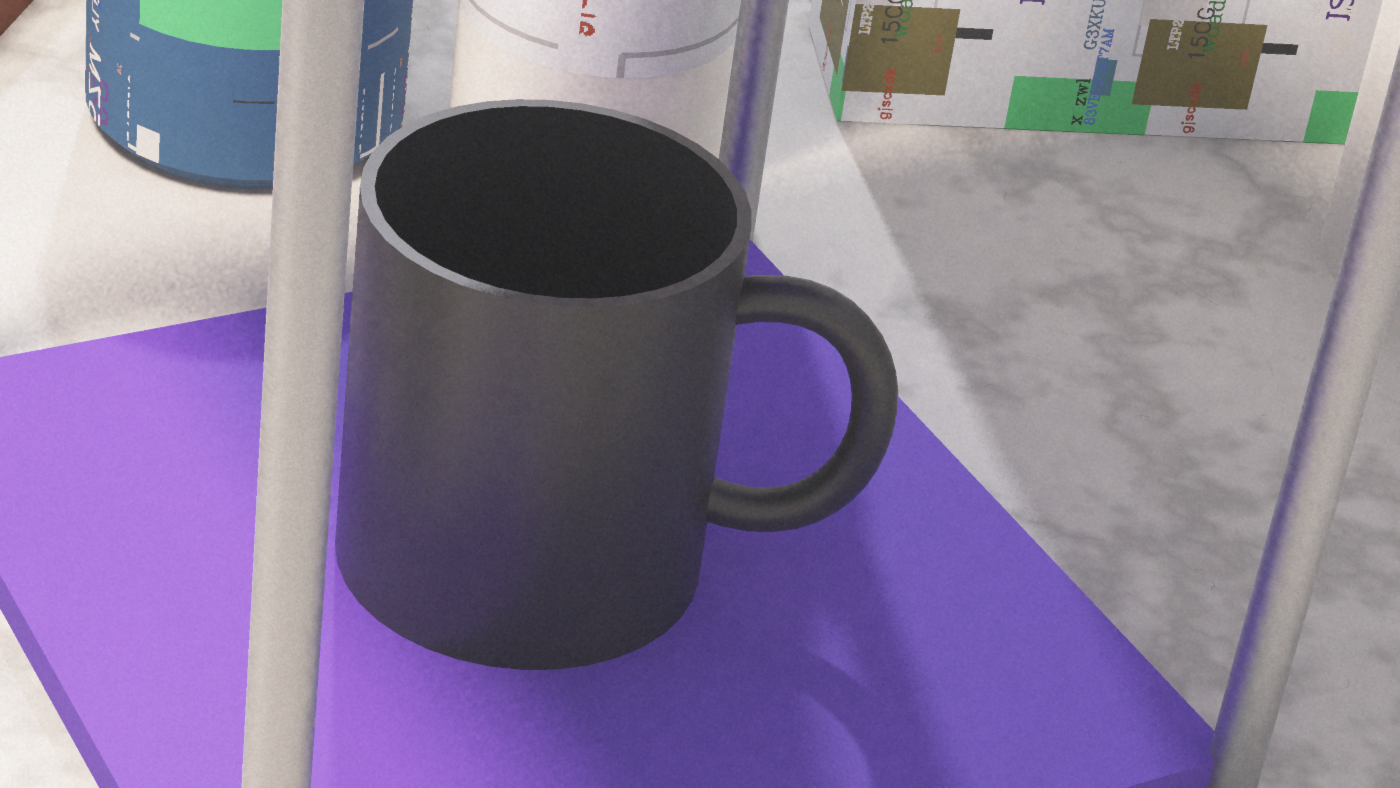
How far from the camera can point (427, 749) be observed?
678 millimetres

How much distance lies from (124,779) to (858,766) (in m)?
0.151

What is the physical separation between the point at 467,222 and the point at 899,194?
0.683ft

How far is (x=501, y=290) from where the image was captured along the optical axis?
652 millimetres

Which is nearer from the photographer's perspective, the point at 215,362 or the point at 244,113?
the point at 215,362

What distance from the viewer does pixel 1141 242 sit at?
2.944ft

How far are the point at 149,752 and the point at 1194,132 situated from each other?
406mm

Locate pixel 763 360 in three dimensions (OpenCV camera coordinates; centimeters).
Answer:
(1.6, -0.8, 81.1)

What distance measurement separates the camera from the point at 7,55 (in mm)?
908

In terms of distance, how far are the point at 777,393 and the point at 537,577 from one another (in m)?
0.129

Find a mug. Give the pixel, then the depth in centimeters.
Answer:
[556,410], 66.4 centimeters

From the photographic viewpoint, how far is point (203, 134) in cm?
85.1

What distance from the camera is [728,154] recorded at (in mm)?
846

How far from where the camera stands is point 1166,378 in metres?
0.843

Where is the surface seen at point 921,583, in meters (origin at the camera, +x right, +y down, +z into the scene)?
(0.050, 0.043, 0.744)

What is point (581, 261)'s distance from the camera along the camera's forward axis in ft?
2.412

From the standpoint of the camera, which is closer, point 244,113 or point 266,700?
point 266,700

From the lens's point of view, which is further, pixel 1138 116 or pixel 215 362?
pixel 1138 116
